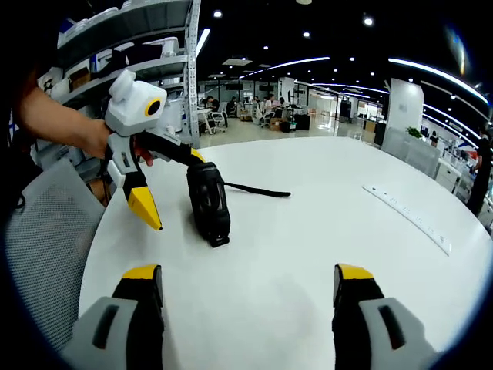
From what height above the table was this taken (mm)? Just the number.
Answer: 165
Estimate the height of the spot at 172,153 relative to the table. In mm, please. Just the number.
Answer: 93
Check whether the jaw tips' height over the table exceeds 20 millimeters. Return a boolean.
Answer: true
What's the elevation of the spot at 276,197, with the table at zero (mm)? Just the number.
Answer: 0
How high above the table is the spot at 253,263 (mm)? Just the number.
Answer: 0
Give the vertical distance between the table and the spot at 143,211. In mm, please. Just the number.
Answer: 81
